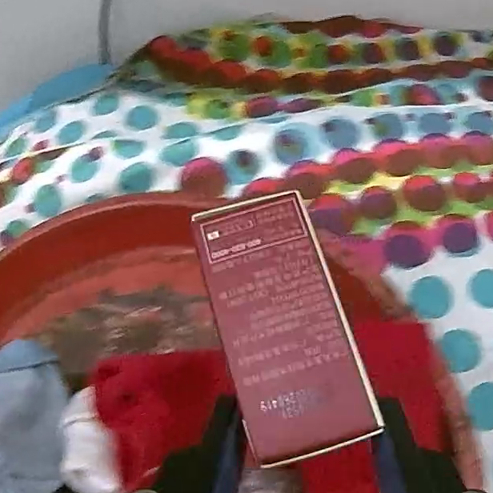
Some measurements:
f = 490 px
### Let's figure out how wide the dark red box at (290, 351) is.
1.1 inches.

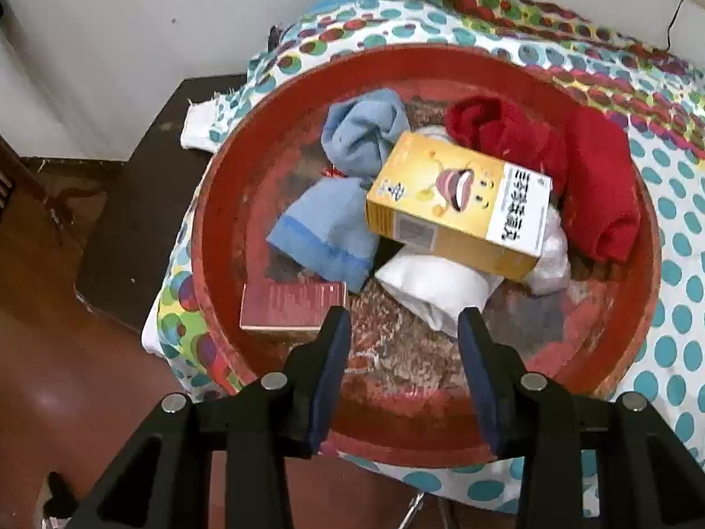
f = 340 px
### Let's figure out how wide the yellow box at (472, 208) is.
2.3 inches.

